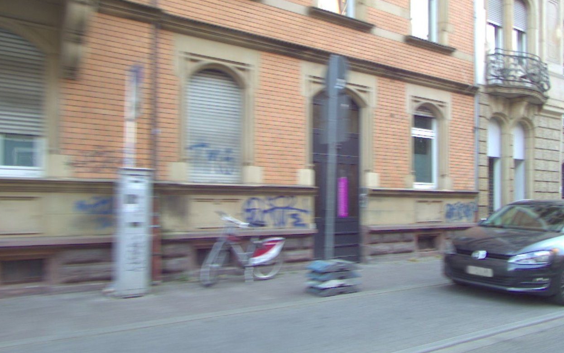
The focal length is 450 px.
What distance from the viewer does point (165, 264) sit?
23.3 ft

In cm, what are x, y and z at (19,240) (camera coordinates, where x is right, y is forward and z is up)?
(-346, 570, -81)

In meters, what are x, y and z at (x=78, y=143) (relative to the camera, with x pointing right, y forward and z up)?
(-2.95, 6.33, 0.46)

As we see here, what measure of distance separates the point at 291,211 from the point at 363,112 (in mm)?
2854

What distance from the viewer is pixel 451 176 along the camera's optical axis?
11.5 meters

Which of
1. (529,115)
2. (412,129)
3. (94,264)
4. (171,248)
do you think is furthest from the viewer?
(529,115)

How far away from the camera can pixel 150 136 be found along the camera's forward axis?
6.97m

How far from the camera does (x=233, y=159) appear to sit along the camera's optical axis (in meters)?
8.23

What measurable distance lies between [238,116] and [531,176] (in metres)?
9.93

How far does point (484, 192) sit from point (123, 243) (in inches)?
390

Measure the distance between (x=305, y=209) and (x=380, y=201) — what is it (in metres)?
2.16

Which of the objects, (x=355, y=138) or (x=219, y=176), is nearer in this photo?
(x=219, y=176)

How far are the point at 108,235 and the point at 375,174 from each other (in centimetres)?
590

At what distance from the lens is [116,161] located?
6650 millimetres

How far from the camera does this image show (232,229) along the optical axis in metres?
7.55

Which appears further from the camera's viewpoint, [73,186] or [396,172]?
[396,172]

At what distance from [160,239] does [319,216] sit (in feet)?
11.3

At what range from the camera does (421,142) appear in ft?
38.2

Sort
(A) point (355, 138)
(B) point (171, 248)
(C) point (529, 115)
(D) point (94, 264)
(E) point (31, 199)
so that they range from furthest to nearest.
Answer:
1. (C) point (529, 115)
2. (A) point (355, 138)
3. (B) point (171, 248)
4. (D) point (94, 264)
5. (E) point (31, 199)

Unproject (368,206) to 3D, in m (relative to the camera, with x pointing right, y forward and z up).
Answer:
(1.89, 9.84, -0.63)

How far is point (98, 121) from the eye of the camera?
653 centimetres

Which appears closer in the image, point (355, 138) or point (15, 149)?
point (15, 149)

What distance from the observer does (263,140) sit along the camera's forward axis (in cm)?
831
